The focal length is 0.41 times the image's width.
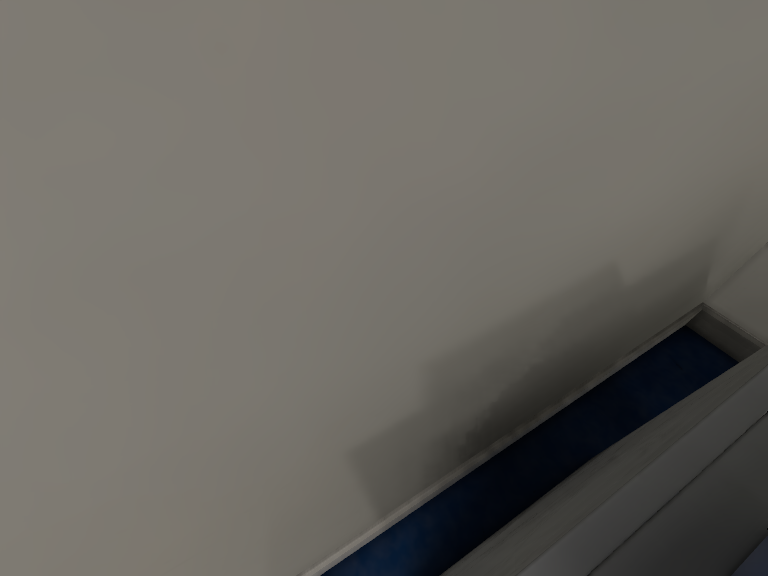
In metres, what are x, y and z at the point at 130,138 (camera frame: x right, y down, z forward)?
(-0.068, -0.040, 0.090)

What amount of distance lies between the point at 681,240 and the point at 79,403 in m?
0.613

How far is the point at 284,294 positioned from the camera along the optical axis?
6.12 inches

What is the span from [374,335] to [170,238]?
13.4 cm

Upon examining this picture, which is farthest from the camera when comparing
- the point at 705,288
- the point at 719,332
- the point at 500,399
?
the point at 719,332

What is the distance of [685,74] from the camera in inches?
7.78

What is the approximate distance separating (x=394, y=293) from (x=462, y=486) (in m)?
0.858

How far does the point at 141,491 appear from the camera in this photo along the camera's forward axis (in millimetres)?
204

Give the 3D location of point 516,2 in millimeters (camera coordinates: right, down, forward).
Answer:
(47, -101, 118)

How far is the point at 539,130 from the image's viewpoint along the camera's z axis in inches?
6.59

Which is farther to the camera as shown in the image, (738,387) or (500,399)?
(500,399)

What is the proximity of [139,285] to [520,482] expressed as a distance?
3.273ft

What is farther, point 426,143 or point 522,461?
point 522,461

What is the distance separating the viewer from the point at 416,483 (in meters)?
0.670

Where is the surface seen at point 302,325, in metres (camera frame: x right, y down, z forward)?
(-0.043, 0.020, 0.176)

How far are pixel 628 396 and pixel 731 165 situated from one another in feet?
2.852

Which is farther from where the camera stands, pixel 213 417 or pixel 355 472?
pixel 355 472

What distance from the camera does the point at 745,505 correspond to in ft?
0.756

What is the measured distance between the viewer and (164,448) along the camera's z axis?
18.7 centimetres

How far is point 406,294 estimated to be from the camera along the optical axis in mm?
205

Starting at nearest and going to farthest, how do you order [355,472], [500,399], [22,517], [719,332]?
[22,517] < [355,472] < [500,399] < [719,332]

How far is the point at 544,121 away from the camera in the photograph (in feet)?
0.541

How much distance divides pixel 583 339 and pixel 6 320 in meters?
0.635
